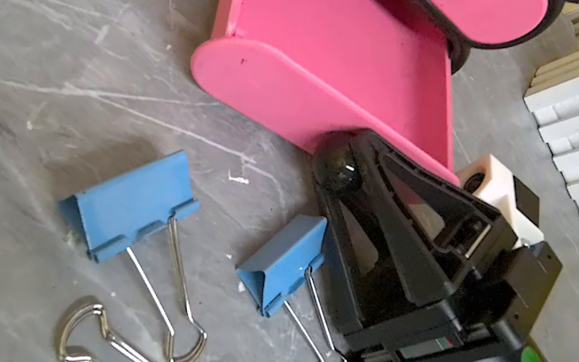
What is the depth value of pixel (374,230) in meters? No need to be exact. Digits only.
0.27
What is the depth value of pixel (366,35) in meters? No need to be exact. Digits only.
0.34
What is the depth value of pixel (70,99) in meters? No need to be exact. Digits only.
0.20
What is the depth value of pixel (217,316) in meters? No need to be exact. Digits only.
0.23
What is the depth value of pixel (223,314) in meters? No need to be exact. Digits only.
0.23
What is the depth value of pixel (48,244) in meters? No need to be exact. Digits only.
0.18
